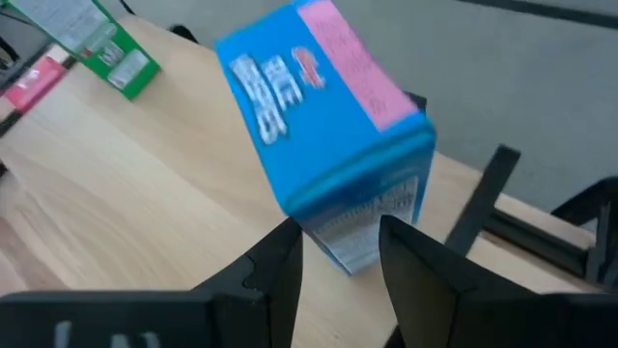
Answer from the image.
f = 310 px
Query: If the green box @ (x=75, y=20) were shoved to the left across the picture, would it head toward the middle or the edge?
Result: the edge
Query: Suppose a robot must pull the green box @ (x=75, y=20), not push it, so it lines up with the image centre. Which side of the green box @ (x=75, y=20) should the gripper hold, right or left?
Result: right
